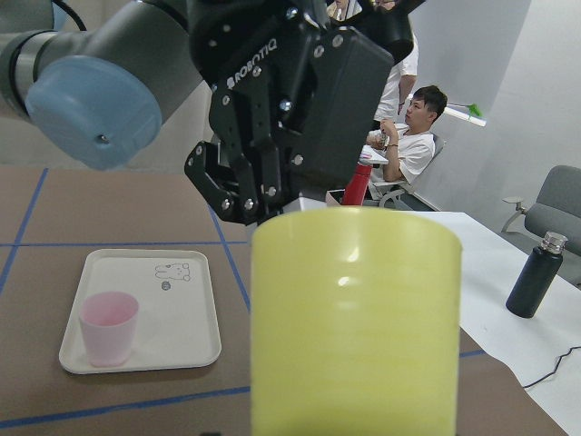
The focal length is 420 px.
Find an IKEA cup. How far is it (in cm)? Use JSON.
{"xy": [107, 315], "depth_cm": 59.5}
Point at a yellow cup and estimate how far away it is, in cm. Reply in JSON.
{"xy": [356, 285], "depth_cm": 13.3}
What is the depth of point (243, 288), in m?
0.806
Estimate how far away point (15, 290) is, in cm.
68.3
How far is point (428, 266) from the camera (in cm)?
13.9
